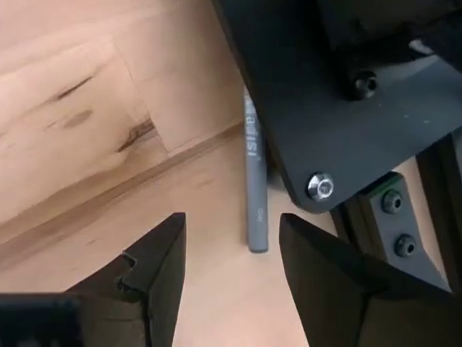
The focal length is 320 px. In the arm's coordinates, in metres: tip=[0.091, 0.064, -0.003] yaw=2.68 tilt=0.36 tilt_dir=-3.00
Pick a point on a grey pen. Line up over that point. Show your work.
Grey pen: at (253, 188)
Spot straight below the gripper: (223, 214)
Error right in the image ~ 0.010 m
Error up in the image ~ 0.011 m
Image right, in the arm's axes = (cos(yaw), sin(yaw)) = (cos(2.68), sin(2.68)) = (-0.895, 0.445)
Image up, in the arm's axes = (-sin(yaw), cos(yaw)) = (-0.445, -0.895)
Move = error right * image right + error up * image up = 0.010 * (-0.895, 0.445) + 0.011 * (-0.445, -0.895) = (-0.014, -0.005) m
Goal = tip + move = (0.091, 0.064) + (-0.014, -0.005) = (0.077, 0.059) m
Length of the move = sqrt((-0.014)**2 + (-0.005)**2) = 0.015 m
Lined up to begin with (within 0.02 m)? 0.015 < 0.02, so yes
